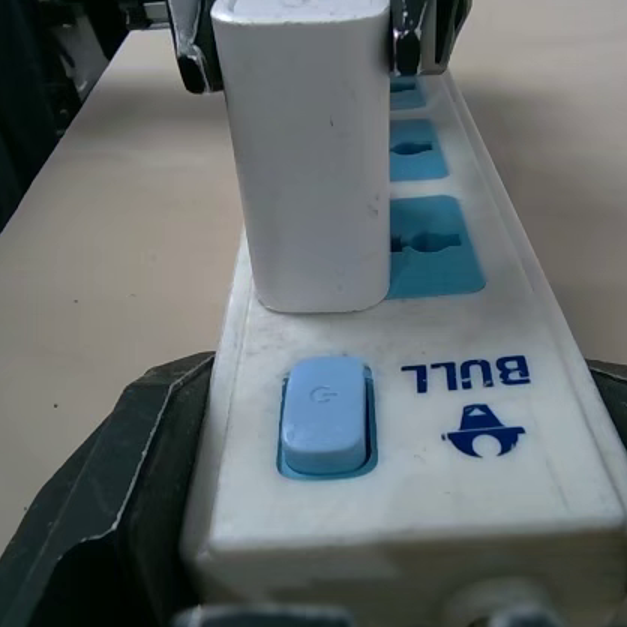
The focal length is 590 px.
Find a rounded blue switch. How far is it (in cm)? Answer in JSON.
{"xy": [324, 414], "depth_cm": 7.5}
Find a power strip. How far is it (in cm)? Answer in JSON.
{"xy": [474, 392], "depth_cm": 8.0}
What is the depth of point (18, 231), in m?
0.187
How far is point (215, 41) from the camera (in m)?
0.074
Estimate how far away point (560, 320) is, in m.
0.089
